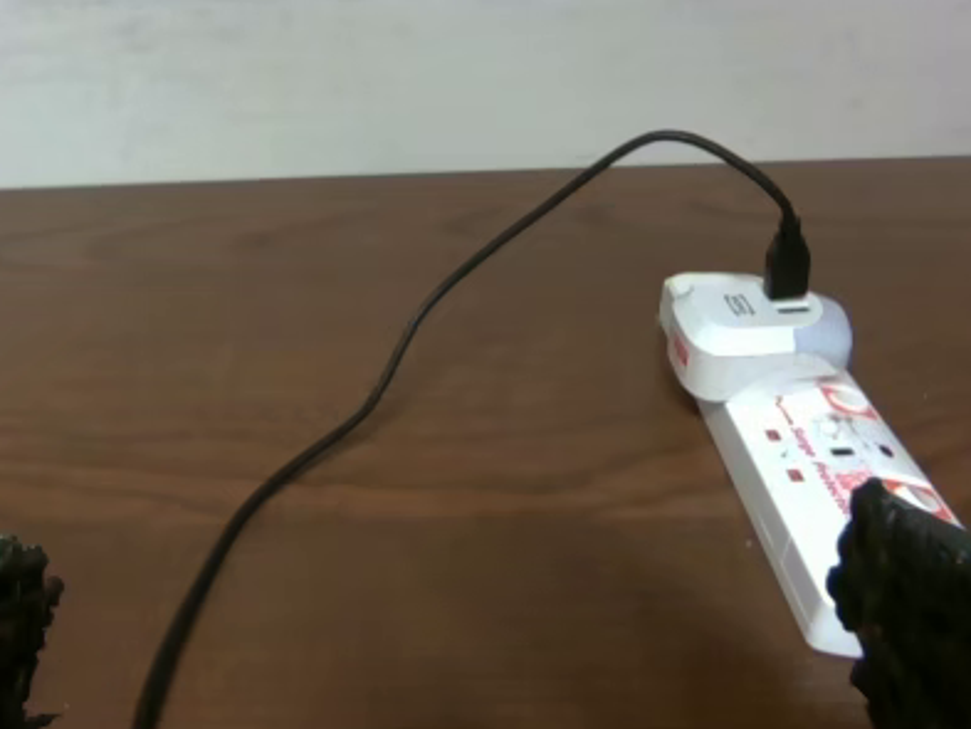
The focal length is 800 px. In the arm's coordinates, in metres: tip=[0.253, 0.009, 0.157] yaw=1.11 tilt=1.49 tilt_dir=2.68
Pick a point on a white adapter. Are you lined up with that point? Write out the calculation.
White adapter: at (759, 354)
Going straight down, the gripper lands: below the picture
Offset right in the picture ≈ 0.135 m
Offset up in the picture ≈ 0.202 m
Picture right, in the arm's axes = (cos(yaw), sin(yaw)) = (cos(1.11), sin(1.11)) = (0.445, 0.896)
Picture up, in the arm's axes = (-sin(yaw), cos(yaw)) = (-0.896, 0.445)
Move = offset right · picture right + offset up · picture up = 0.135 · (0.445, 0.896) + 0.202 · (-0.896, 0.445) = (-0.121, 0.211) m
Goal = tip + move = (0.253, 0.009) + (-0.121, 0.211) = (0.132, 0.220) m
Distance to move = √((-0.121)² + 0.211²) = 0.243 m
Lined up (within 0.02 m)? 0.243 ≥ 0.02, so no
